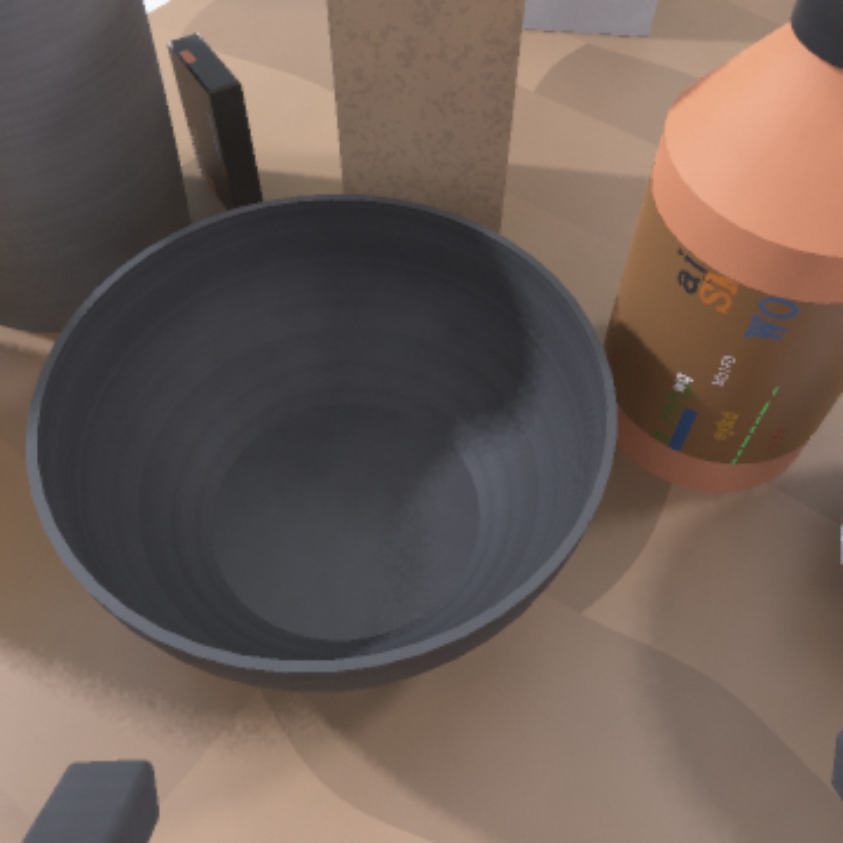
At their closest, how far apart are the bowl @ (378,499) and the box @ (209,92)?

5.9 cm.

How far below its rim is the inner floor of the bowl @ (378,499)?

5.5 cm.

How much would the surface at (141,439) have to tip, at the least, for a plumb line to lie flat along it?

29 degrees.

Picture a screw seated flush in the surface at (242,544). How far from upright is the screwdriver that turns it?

0 degrees.

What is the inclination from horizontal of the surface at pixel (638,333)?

90 degrees.

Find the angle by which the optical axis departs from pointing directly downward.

34 degrees.

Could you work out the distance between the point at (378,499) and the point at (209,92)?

12.9 cm.

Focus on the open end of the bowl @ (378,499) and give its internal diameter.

11.9 cm.

